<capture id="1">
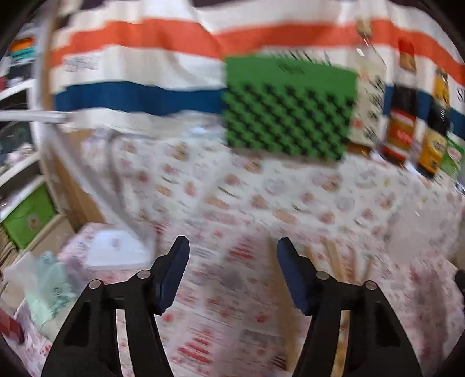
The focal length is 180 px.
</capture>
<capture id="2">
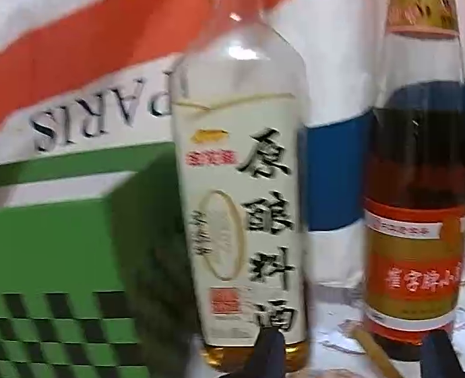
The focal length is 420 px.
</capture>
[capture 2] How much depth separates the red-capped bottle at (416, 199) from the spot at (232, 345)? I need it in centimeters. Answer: Approximately 3.1 cm
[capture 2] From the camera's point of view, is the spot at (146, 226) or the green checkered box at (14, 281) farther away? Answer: The spot at (146, 226)
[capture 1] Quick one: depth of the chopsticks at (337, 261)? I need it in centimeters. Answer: Approximately 23.7 cm
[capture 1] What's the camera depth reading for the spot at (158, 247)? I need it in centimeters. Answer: Approximately 28.1 cm
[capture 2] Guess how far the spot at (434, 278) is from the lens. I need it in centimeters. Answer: Approximately 20.3 cm
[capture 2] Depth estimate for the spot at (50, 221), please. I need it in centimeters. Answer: Approximately 15.9 cm
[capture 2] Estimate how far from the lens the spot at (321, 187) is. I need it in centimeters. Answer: Approximately 23.6 cm
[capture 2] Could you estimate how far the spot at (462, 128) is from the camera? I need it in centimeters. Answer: Approximately 19.6 cm
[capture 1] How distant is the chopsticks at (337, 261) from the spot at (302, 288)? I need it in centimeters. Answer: Approximately 22.6 cm
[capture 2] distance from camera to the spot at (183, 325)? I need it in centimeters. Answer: Approximately 24.6 cm
